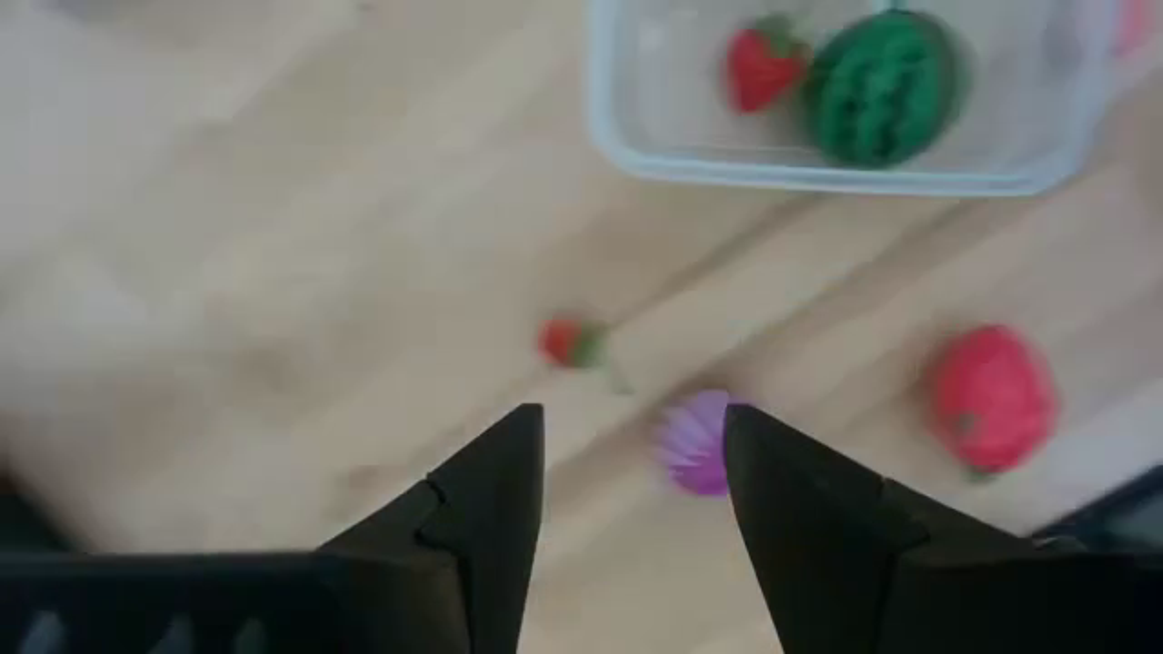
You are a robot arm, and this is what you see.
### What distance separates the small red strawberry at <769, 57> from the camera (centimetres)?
25.5

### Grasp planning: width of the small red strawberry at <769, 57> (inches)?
1.3

